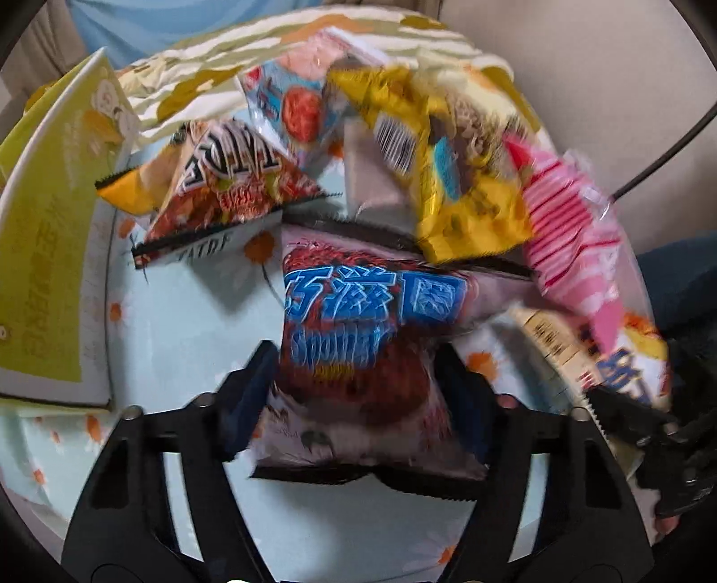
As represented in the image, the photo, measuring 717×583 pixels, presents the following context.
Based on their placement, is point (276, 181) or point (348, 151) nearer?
point (276, 181)

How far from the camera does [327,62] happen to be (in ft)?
0.436

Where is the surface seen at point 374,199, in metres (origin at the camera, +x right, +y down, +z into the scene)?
(0.010, -0.042, 0.150)

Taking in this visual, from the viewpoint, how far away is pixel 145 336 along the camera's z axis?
14.3 cm

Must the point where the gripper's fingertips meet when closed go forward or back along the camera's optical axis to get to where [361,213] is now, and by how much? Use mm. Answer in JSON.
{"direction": "forward", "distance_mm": 23}

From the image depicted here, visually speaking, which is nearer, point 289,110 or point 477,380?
point 477,380

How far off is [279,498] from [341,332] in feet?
0.389

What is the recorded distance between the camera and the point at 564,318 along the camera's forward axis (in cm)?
10.5

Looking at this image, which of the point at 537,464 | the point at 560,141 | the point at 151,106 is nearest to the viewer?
the point at 537,464

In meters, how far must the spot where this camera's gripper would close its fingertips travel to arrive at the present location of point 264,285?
0.068

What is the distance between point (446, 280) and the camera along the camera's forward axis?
0.296 ft

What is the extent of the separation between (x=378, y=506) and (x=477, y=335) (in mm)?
117

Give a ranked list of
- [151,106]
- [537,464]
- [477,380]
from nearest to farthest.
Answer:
[477,380], [537,464], [151,106]

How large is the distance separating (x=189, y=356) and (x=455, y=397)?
0.488 feet

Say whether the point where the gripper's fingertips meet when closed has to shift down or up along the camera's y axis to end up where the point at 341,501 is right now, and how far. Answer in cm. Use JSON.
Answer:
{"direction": "down", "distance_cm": 9.0}

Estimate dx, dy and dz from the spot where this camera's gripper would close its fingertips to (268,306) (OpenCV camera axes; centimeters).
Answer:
(-5.1, -1.6, 2.4)

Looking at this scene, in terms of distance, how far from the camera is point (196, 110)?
437 mm

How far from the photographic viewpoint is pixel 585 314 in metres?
0.091

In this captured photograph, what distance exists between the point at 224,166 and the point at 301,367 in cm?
9.6

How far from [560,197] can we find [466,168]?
0.060 m

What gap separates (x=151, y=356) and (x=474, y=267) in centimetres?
19.4

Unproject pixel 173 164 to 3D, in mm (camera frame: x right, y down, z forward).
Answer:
(-99, -60, 117)

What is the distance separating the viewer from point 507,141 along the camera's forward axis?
0.118 meters

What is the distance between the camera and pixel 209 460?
48 mm

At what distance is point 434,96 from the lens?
91 millimetres

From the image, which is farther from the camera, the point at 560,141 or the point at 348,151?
the point at 560,141

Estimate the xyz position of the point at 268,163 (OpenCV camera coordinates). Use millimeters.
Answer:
(-46, -58, 129)
